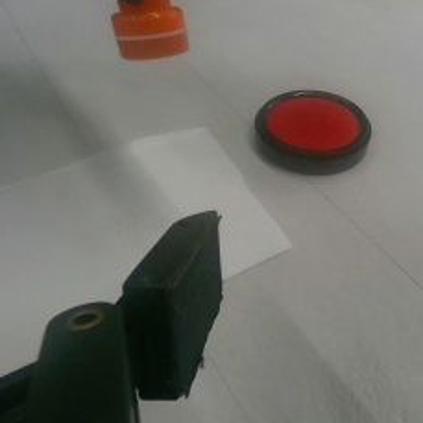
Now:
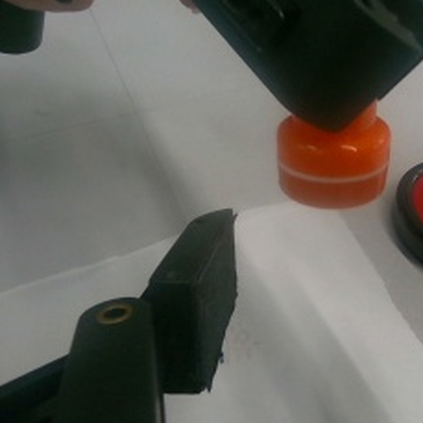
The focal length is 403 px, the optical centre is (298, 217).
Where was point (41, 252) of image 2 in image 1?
out of view
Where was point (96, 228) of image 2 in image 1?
[18, 161]
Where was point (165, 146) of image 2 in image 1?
[74, 102]
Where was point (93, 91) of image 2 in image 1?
[8, 66]
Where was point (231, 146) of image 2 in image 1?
[130, 98]
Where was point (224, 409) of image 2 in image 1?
[120, 259]
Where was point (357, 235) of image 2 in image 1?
[228, 149]
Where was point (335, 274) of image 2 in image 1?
[209, 175]
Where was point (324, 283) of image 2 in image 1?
[200, 181]
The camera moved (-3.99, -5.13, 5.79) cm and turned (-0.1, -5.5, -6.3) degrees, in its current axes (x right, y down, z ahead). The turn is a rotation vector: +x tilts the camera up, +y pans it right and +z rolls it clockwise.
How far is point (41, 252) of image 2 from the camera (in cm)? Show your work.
In image 1: out of view, so can't triangulate
Estimated depth ≈ 16.5 cm
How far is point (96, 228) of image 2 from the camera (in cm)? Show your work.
In image 1: (18, 161)
Lens distortion: small
Corrected for the turn = (18, 161) rotated by (0.1, 5.5, 6.3) degrees = (79, 137)
Disparity in y = 137 − 228 = -91 px
Pixels from centre = 137 − 217 = -80 px
Depth = (focal length × move down − pixels from centre × move ahead) ÷ disparity = (403 × (-5.13) − (-80) × 5.79) ÷ (-91) = (-2067.39 − (-463.2)) ÷ (-91) = -1604.19 ÷ (-91) = 17.6 cm
